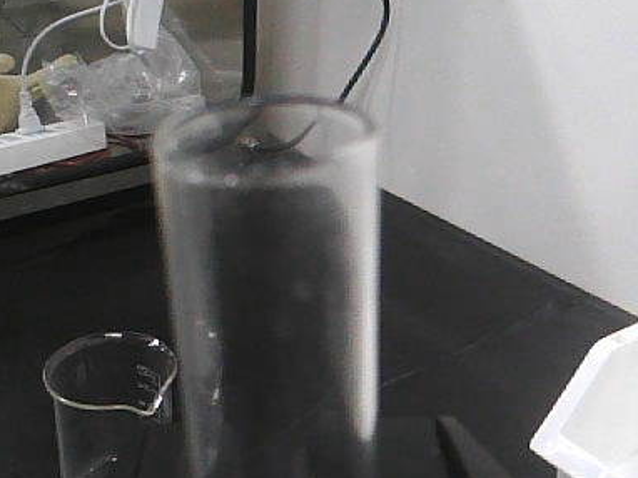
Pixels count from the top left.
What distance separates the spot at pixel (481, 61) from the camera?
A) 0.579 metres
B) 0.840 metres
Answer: B
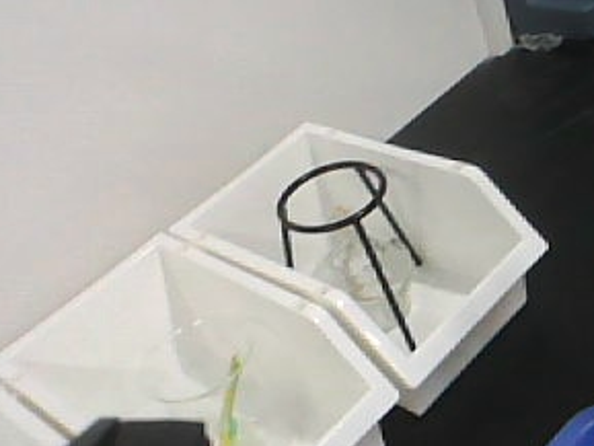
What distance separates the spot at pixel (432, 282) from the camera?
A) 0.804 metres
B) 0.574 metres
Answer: A
